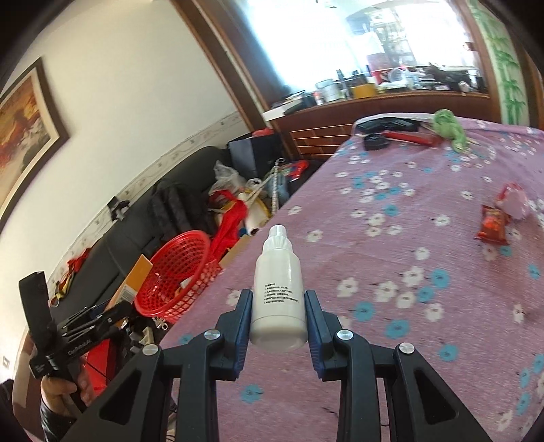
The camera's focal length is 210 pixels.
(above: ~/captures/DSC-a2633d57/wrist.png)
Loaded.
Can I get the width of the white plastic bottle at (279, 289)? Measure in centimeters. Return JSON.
{"value_cm": 2.7}

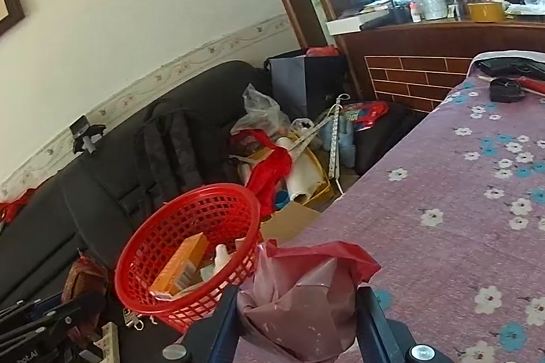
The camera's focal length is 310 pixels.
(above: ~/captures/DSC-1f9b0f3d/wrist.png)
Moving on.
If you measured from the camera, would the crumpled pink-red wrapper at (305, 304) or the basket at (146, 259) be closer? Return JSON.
{"value": "crumpled pink-red wrapper"}

